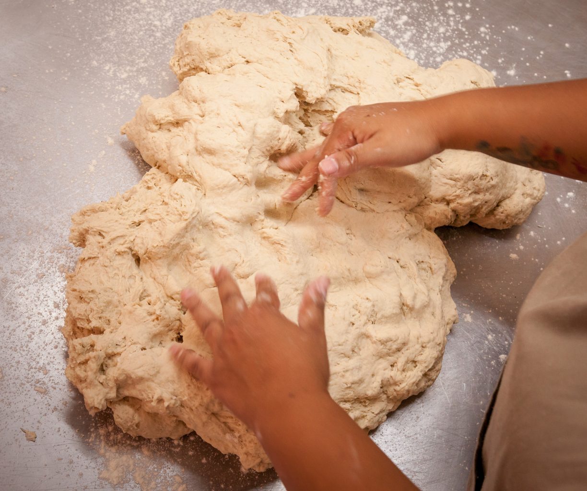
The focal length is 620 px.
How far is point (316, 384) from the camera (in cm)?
43.2
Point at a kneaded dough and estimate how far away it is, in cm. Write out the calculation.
Pixel: (271, 235)
Edges: (77, 386), (472, 63)
Apparent size = sqrt((472 - 77)^2 + (386 - 63)^2) = 510 px
Physical size: about 46.0 cm
Distance = focal length * physical size / apparent size = 620 * 46.0 / 510 = 55.9 cm
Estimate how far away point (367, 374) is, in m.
0.536
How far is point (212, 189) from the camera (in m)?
0.537
